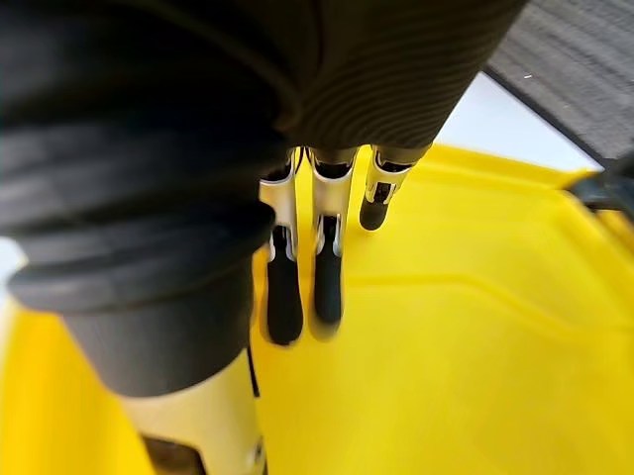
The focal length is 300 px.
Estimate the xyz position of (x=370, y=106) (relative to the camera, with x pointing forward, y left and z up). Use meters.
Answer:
(0.066, -0.014, 0.031)

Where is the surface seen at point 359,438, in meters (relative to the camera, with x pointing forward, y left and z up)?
(0.123, -0.021, -0.079)

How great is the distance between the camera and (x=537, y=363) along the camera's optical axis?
162 millimetres

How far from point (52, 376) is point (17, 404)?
1.2 cm

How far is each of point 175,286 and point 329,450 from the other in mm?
106

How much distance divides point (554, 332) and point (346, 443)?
14.3cm

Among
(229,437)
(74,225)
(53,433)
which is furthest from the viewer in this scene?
(53,433)

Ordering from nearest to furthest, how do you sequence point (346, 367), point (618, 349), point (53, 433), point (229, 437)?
point (229, 437) < point (53, 433) < point (346, 367) < point (618, 349)

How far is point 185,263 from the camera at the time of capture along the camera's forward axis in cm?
4.8

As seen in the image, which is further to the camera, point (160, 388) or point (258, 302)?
point (258, 302)

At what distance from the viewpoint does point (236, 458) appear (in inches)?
2.79

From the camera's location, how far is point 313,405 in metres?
0.12

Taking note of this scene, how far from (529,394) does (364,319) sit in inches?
3.66

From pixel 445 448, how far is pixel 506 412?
0.04 metres

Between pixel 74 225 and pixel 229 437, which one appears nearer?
pixel 74 225

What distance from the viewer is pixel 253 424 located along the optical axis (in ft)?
0.25

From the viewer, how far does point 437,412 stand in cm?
13.7

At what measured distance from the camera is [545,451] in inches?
5.37

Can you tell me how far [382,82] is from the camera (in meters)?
0.06

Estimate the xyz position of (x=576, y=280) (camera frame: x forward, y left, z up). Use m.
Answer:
(0.201, -0.182, -0.021)

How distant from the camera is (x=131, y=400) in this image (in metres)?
0.06

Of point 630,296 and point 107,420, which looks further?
point 630,296
